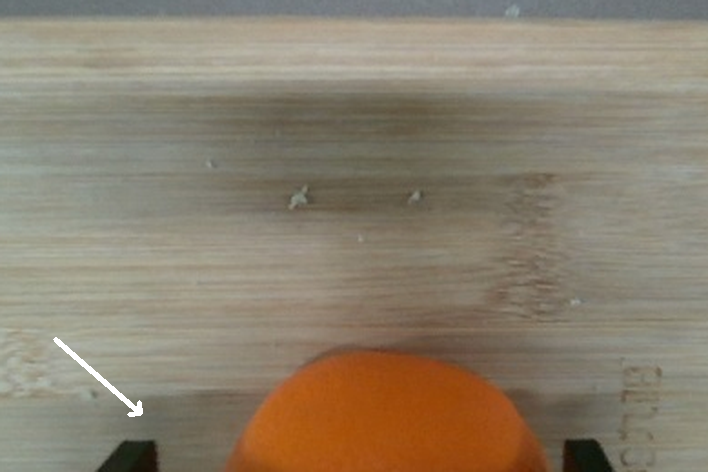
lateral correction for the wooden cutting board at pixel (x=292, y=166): left
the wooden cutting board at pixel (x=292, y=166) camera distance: 16.1 centimeters
